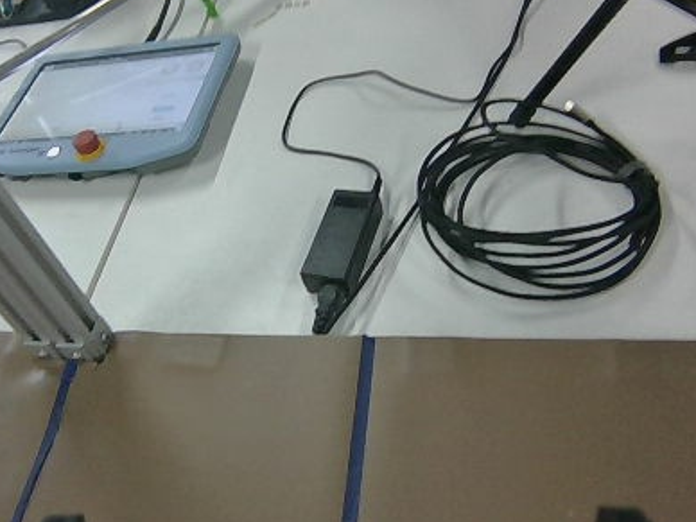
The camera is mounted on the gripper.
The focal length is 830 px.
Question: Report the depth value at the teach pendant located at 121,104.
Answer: ~956 mm.

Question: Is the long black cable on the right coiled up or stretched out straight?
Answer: The long black cable is coiled up in loops.

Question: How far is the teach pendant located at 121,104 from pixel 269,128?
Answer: ~188 mm.

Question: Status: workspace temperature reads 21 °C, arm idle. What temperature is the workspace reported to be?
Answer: The workspace temperature is reported as 21 °C.

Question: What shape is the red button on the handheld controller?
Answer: Round, like a small knob

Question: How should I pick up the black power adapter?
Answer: Grip its body, not its cords

